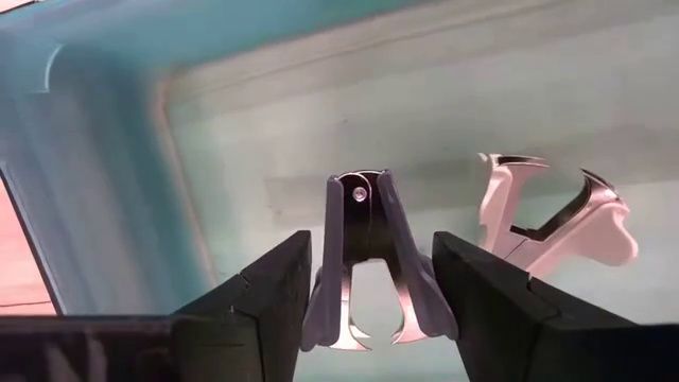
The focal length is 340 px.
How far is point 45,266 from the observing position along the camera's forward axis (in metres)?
0.115

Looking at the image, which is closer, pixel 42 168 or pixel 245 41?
pixel 42 168

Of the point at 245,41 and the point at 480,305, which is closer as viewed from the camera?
the point at 480,305

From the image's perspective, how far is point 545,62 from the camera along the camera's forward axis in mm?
124

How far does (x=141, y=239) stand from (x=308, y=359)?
3.94 inches

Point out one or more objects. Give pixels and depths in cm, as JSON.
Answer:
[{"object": "pale remover", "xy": [555, 221], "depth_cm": 12.4}, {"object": "dark remover", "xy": [365, 231], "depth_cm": 10.8}]

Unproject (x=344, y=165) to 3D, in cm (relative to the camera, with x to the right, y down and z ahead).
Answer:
(0.1, -1.3, 14.9)

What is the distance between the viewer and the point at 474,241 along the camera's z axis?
5.72 inches

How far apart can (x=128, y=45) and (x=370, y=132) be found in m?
0.093

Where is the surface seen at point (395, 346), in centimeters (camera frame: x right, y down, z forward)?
(2.6, 7.3, 16.4)

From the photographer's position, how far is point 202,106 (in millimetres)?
154

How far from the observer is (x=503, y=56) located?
0.126 meters

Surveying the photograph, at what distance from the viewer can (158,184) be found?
0.531 feet

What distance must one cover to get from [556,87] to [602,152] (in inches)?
1.18

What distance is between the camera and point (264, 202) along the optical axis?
0.160 meters

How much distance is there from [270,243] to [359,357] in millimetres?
72

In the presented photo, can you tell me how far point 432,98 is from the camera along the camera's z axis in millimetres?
135

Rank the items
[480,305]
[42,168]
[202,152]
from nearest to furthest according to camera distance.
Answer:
[480,305] < [42,168] < [202,152]
